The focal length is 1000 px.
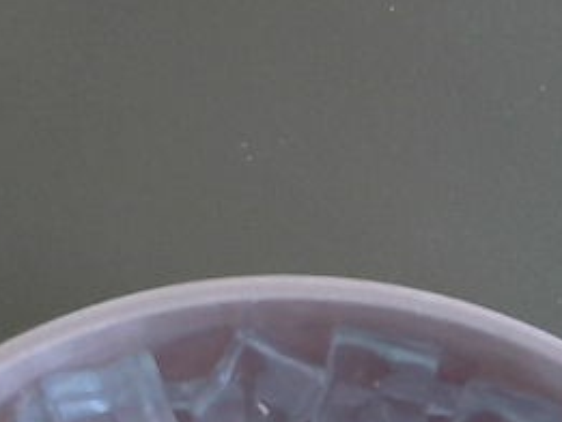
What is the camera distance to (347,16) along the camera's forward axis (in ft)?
0.858

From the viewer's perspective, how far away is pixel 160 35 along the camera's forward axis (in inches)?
10.28

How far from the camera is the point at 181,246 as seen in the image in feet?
0.852

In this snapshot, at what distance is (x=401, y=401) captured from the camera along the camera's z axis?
198mm

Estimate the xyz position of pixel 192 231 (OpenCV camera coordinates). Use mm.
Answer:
(-23, 5, 260)

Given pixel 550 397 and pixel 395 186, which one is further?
pixel 395 186

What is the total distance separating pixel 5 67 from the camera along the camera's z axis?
0.855 ft

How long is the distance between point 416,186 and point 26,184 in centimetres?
10.2

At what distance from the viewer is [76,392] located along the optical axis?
0.186 meters

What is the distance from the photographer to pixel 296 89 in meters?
0.261

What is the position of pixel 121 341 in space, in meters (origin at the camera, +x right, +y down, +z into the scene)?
(-0.028, 0.022, 0.175)

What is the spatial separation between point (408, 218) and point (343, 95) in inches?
1.43

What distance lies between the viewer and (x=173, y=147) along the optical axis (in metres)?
0.260

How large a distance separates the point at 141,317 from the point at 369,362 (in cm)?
5.6

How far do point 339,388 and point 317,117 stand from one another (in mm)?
86

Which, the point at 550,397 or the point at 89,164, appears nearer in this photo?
the point at 550,397

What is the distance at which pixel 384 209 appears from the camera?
0.260 m

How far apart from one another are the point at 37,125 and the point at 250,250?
0.212 feet

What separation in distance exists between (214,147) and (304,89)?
2.8 centimetres

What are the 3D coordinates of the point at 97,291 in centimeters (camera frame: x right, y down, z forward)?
(-4.7, 2.1, 25.9)
